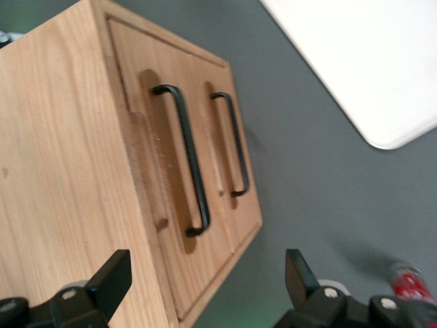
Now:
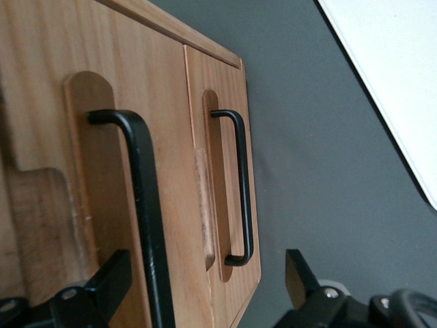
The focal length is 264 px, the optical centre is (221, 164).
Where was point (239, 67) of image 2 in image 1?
[225, 67]
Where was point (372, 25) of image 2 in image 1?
[311, 27]
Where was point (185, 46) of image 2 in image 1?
[190, 55]
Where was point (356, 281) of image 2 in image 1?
[330, 210]
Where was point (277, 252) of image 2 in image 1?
[271, 201]
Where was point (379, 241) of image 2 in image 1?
[341, 177]
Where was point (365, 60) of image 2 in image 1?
[311, 50]
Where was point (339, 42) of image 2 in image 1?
[292, 41]
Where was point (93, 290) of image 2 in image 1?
on the gripper
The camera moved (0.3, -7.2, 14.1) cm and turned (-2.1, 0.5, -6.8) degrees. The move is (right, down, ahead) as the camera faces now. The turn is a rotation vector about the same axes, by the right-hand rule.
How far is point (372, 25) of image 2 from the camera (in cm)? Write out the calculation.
In image 1: (311, 27)
Lens distortion: small
Without the rotation = (311, 27) rotated by (2.1, -0.5, 6.8) degrees = (327, 27)
Disparity in x = 327 - 372 = -45 px
Pixels from centre = 327 - 221 = 106 px
Depth = (focal length * move right - pixels from centre * move ahead) / disparity = (264 * 0.3 - 106 * 14.1) / (-45) = (79.2 - 1494.6) / (-45) = -1415.4 / (-45) = 31.5 cm
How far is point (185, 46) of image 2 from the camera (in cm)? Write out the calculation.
In image 1: (190, 55)
Lens distortion: small
Without the rotation = (190, 55) rotated by (2.1, -0.5, 6.8) degrees = (201, 40)
Disparity in x = 201 - 185 = 16 px
Pixels from centre = 201 - 221 = -20 px
Depth = (focal length * move right - pixels from centre * move ahead) / disparity = (264 * 0.3 - (-20) * 14.1) / 16 = (79.2 - (-282)) / 16 = 361.2 / 16 = 22.6 cm
